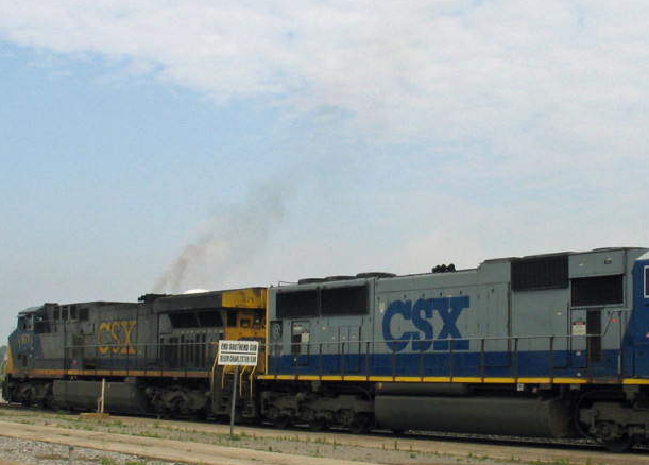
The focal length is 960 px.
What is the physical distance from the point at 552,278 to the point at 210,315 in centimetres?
1271

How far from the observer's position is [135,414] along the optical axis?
3343 centimetres

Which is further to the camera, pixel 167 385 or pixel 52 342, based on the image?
pixel 52 342

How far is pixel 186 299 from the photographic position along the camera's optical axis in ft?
101

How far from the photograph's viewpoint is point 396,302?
2380 cm

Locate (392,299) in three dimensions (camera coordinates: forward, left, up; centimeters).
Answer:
(2394, -170, -169)

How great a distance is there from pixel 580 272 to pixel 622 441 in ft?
11.7

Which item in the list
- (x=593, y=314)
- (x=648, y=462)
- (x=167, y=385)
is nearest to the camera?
(x=648, y=462)

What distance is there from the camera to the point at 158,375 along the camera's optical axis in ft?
103

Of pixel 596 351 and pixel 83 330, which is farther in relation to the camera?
pixel 83 330

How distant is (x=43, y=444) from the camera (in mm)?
19109

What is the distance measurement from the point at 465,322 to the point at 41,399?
22.2 m

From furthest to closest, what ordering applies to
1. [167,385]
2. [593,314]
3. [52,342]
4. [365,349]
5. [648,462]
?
[52,342], [167,385], [365,349], [593,314], [648,462]

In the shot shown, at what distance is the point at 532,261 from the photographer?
20551 millimetres

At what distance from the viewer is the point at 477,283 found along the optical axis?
21.8m

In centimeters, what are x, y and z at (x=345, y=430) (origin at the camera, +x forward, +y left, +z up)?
(2563, -57, -533)

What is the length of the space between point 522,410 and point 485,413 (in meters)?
1.05

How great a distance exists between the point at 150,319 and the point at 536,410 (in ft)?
53.9

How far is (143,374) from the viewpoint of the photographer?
106 feet

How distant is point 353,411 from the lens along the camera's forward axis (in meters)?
24.7

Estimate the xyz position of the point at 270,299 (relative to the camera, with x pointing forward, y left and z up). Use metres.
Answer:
(27.79, 1.55, -1.95)

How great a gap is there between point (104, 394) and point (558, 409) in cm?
1878

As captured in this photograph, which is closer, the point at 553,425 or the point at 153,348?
the point at 553,425
